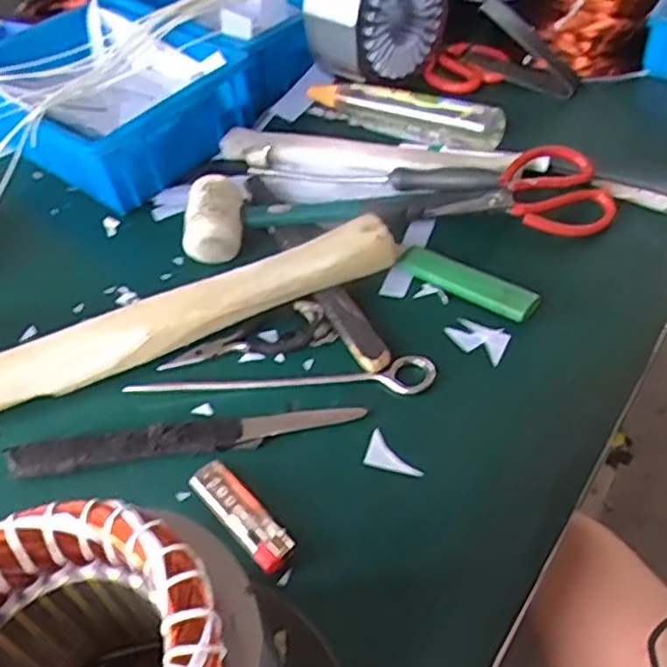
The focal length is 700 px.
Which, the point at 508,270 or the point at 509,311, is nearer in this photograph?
the point at 509,311

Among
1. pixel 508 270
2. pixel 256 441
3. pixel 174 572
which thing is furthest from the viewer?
pixel 508 270

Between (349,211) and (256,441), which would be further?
(349,211)

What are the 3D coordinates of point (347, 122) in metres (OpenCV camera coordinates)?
(0.015, -0.220, 0.731)

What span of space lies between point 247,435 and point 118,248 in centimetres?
26.3

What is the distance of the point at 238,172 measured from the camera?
0.688m

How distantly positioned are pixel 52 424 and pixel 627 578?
0.455 m

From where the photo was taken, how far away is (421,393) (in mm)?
492

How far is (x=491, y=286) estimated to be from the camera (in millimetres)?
535

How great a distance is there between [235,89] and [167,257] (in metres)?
0.200

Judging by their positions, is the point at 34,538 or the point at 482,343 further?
the point at 482,343

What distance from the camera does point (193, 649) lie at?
0.808 ft

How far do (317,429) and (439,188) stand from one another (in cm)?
25.8

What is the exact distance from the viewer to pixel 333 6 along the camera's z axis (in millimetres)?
670

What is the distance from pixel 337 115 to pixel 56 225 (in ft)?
1.004

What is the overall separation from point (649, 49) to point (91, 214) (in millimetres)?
575

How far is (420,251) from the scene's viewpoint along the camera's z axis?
0.578m

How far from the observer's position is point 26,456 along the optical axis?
1.555 ft

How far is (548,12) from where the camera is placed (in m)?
0.812

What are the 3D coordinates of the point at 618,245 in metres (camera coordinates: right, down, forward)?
(0.233, -0.072, 0.574)

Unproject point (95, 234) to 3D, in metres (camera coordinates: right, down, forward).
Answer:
(-0.226, -0.095, 0.667)

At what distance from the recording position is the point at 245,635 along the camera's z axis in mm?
285

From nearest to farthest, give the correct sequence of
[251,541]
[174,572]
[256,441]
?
[174,572], [251,541], [256,441]
